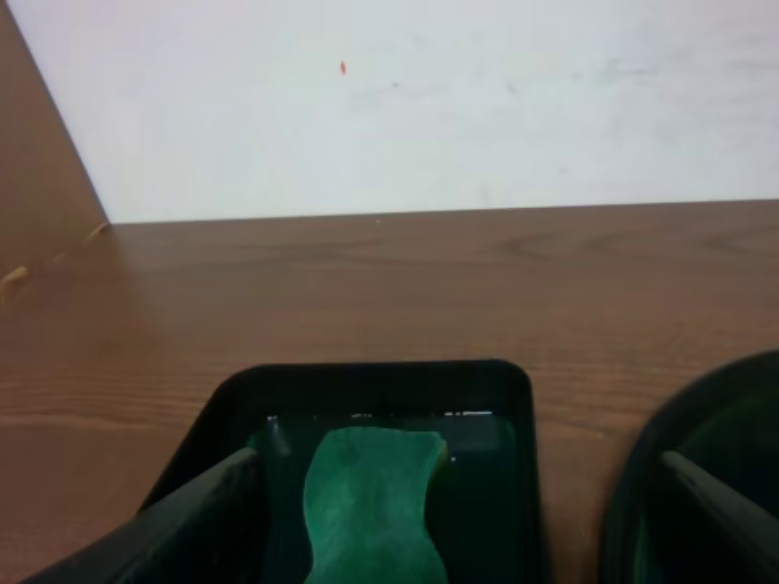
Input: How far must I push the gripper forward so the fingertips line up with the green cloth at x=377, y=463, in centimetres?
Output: 13.7
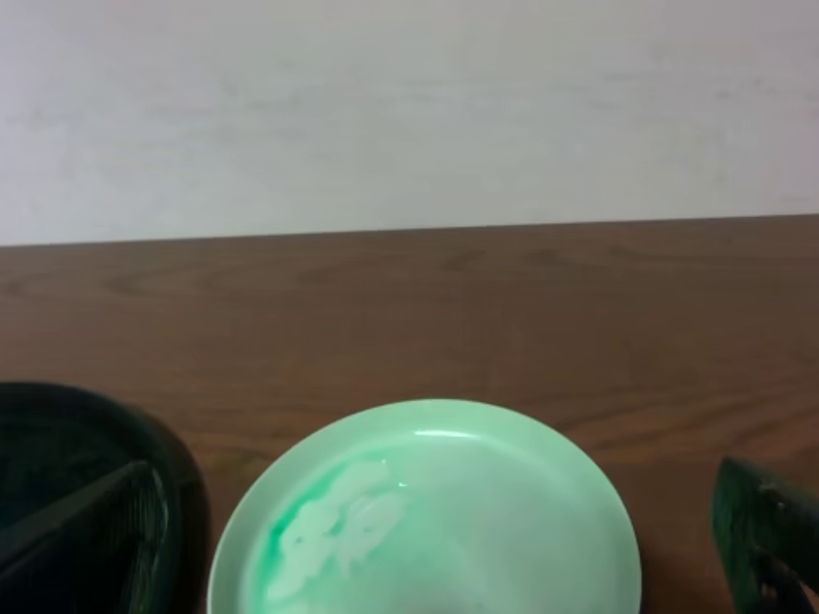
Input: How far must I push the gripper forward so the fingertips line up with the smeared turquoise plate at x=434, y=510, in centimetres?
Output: 14.1
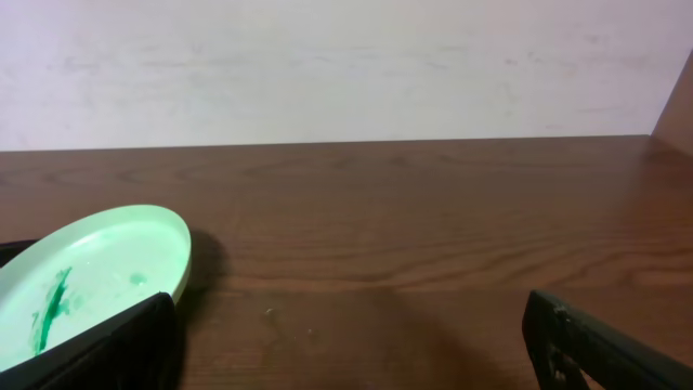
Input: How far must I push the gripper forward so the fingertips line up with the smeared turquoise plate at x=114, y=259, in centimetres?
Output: 19.9
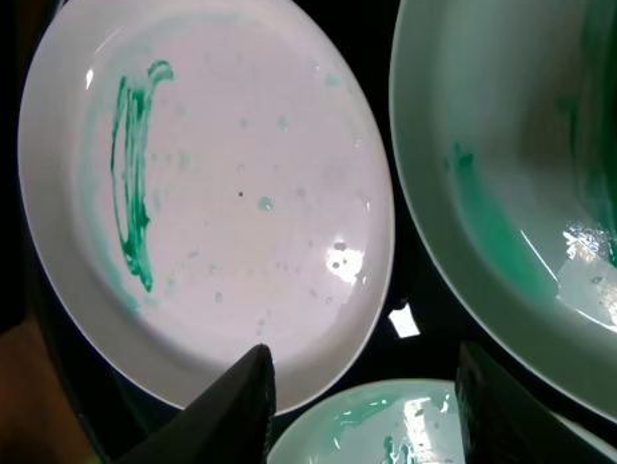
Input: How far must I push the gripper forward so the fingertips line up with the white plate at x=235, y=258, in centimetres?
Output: 9.1
